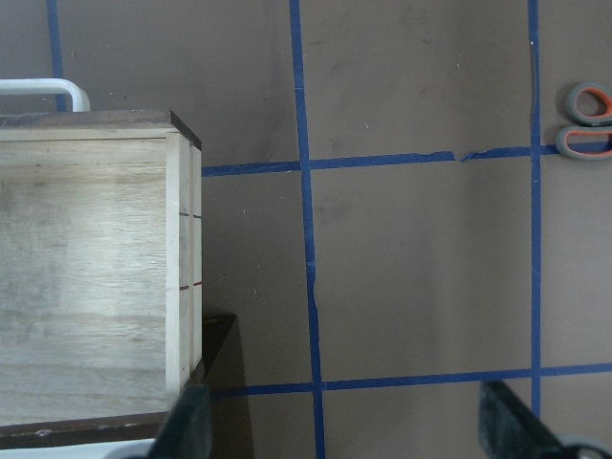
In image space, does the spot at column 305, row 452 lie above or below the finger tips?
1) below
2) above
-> 1
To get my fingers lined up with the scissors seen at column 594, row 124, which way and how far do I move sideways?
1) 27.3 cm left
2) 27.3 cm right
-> 2
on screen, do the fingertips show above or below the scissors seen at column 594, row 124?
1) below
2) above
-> 1
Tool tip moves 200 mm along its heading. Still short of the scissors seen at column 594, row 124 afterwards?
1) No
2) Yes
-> 2
